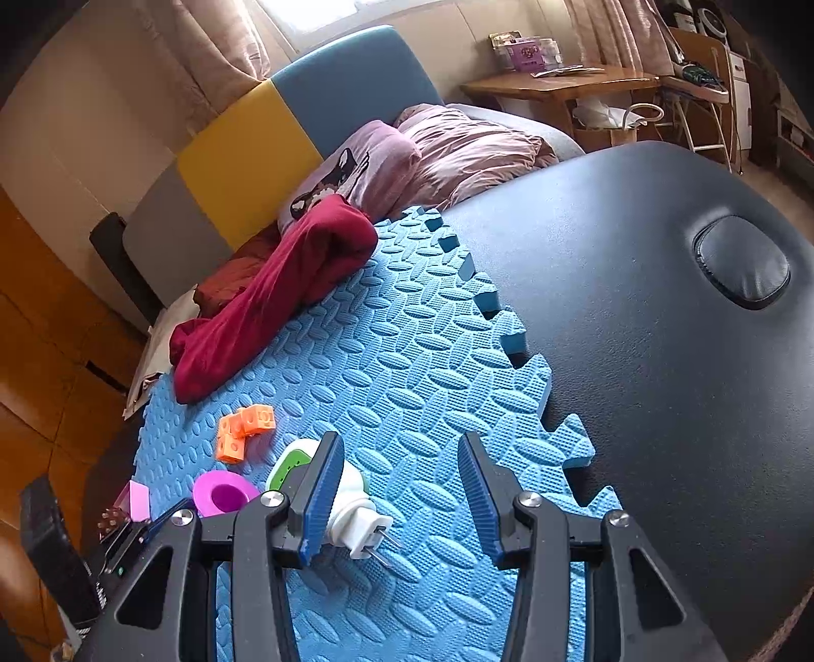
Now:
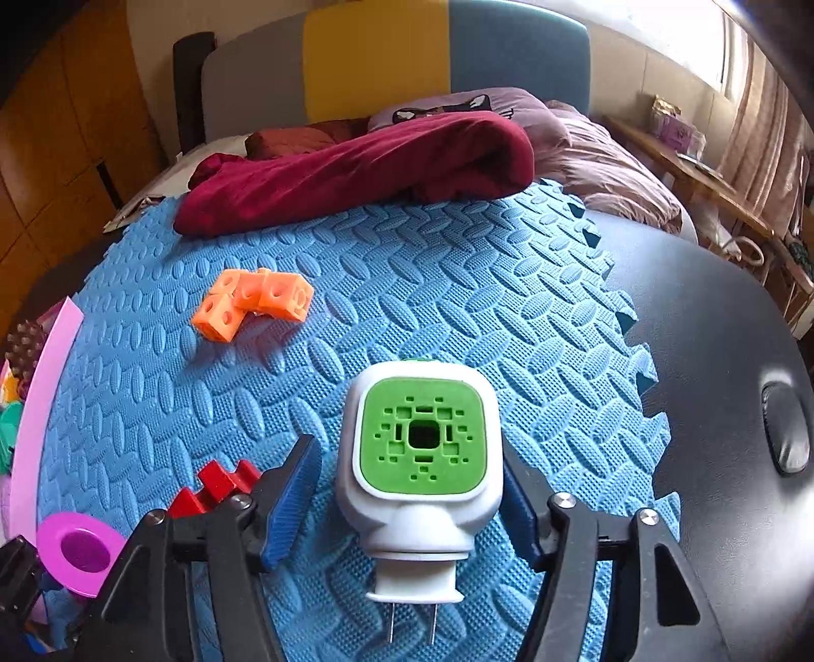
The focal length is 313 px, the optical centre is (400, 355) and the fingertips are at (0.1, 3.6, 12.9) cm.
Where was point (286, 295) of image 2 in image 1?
[255, 419]
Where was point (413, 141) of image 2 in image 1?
[283, 268]
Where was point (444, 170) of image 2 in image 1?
[311, 276]
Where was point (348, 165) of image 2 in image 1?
[258, 305]
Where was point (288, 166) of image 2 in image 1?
[226, 323]
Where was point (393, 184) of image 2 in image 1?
[288, 305]
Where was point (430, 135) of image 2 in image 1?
[289, 258]
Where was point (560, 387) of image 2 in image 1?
[433, 387]
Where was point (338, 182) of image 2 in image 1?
[257, 322]
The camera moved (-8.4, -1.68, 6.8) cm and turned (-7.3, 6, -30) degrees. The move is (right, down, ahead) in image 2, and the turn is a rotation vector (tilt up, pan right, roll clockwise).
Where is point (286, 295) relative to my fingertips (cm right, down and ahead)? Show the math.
In image 1: (255, 419)
Lens distortion: too large to triangulate
Depth by eye ≈ 14.5 cm
Right of the camera ≈ -5.6 cm
Down from the camera ≈ -2.9 cm
From the fingertips = (right, down, depth) - fingertips = (-5.6, -2.9, 14.5) - (0.1, 3.6, 12.9) = (-5.7, -6.5, 1.6) cm
Would the fingertips close on that exact spot? no
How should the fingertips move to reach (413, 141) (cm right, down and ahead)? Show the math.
In image 1: (283, 268)
Lens distortion: too large to triangulate
Depth by eye ≈ 18.0 cm
Right of the camera ≈ 0.9 cm
Down from the camera ≈ -14.8 cm
From the fingertips = (right, down, depth) - fingertips = (0.9, -14.8, 18.0) - (0.1, 3.6, 12.9) = (0.8, -18.4, 5.1) cm
Would the fingertips close on that exact spot? no
